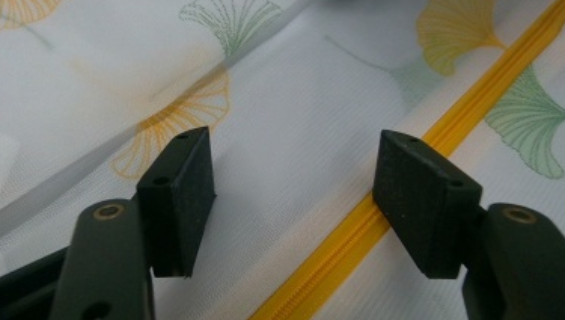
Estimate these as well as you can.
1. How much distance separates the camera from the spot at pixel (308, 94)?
12.5 centimetres
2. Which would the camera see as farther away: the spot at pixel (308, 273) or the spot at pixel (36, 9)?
the spot at pixel (36, 9)
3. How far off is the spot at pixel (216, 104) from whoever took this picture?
12.1 centimetres
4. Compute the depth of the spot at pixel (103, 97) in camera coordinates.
12.0 centimetres
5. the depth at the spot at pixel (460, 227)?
7.4 centimetres
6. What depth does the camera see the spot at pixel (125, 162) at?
10.9 centimetres
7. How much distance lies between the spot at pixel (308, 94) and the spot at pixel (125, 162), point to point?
7.0 centimetres
